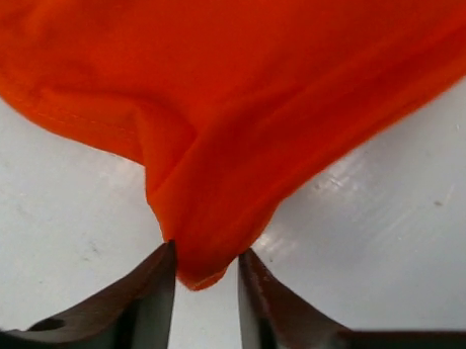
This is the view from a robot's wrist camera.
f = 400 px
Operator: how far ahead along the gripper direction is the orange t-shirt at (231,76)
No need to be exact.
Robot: 0.06 metres more.
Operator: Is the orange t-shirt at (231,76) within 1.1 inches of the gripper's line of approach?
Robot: no
